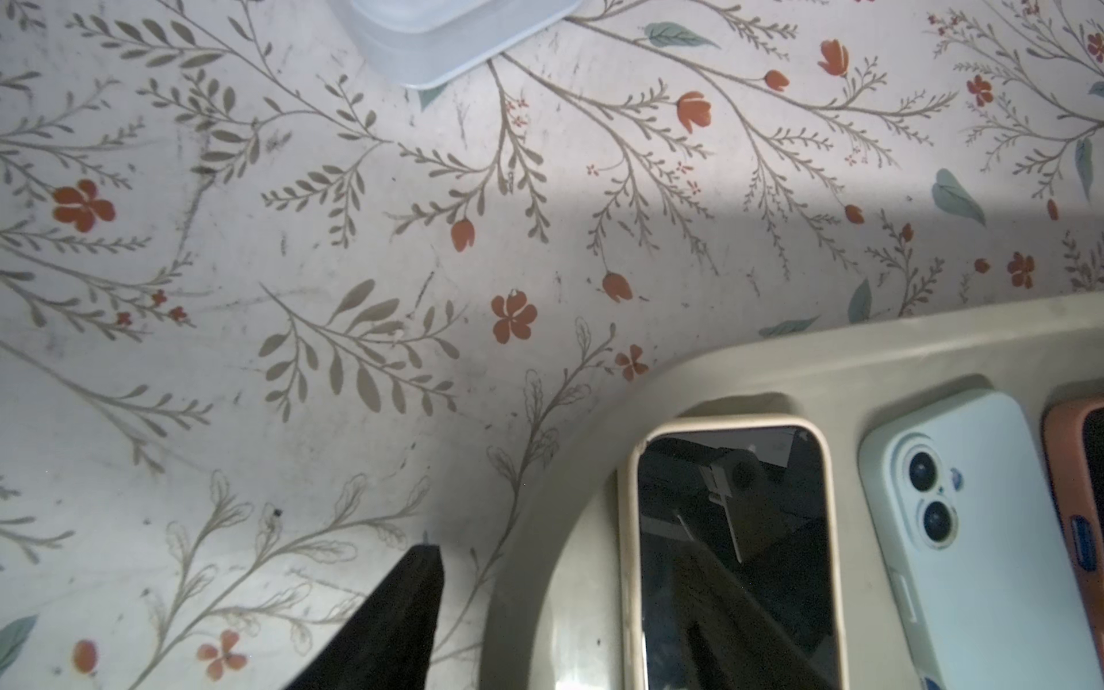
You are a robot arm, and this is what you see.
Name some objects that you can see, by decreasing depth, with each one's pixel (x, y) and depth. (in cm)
- smartphone with black screen: [726, 543]; 12.5 cm
- white plastic container: [416, 44]; 11.3 cm

